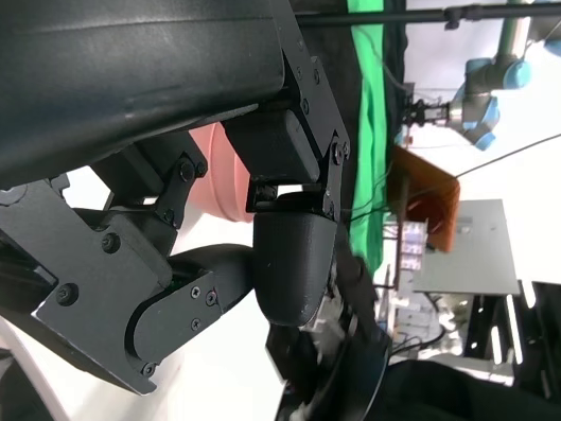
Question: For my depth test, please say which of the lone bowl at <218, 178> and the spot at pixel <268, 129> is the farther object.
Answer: The lone bowl at <218, 178>

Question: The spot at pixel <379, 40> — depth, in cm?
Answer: 93.9 cm

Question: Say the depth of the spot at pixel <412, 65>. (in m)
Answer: 1.821 m

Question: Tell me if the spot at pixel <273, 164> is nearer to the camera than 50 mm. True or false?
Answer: False

